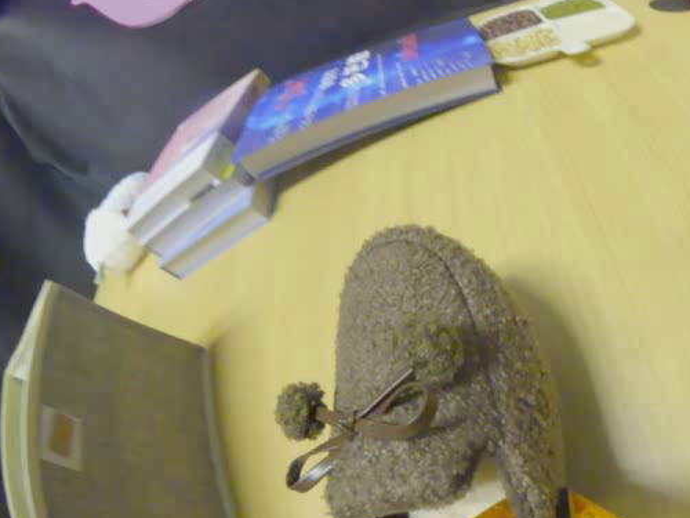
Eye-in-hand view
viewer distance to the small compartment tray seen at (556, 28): 39.4 centimetres
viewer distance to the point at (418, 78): 39.4 centimetres
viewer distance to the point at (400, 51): 46.2 centimetres
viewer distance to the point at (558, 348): 21.7 centimetres
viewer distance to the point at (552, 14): 42.4 centimetres
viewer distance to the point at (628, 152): 26.0 centimetres
